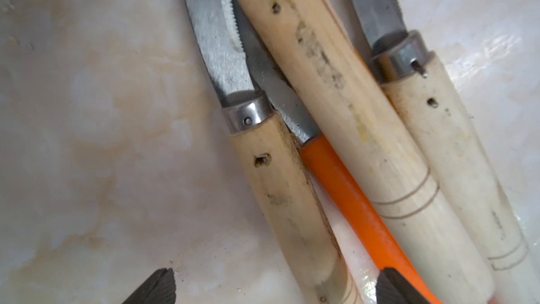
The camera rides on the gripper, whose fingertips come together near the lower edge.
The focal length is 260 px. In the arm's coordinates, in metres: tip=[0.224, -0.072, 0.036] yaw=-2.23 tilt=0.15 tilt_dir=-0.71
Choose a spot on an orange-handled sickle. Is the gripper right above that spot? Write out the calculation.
Orange-handled sickle: at (322, 161)
Where the gripper would land: (272, 235)
Error right in the image ≈ 0.019 m
Error up in the image ≈ 0.039 m
Image right, in the arm's axes = (cos(yaw), sin(yaw)) = (cos(-2.23), sin(-2.23)) = (-0.612, -0.790)
Image up, in the arm's axes = (-sin(yaw), cos(yaw)) = (0.790, -0.612)
Move = error right * image right + error up * image up = 0.019 * (-0.612, -0.790) + 0.039 * (0.790, -0.612) = (0.019, -0.039) m
Target = tip + move = (0.224, -0.072) + (0.019, -0.039) = (0.243, -0.111) m
Length of the move = sqrt(0.019^2 + (-0.039)^2) = 0.043 m
Lined up (within 0.02 m)? 0.043 >= 0.02, so no
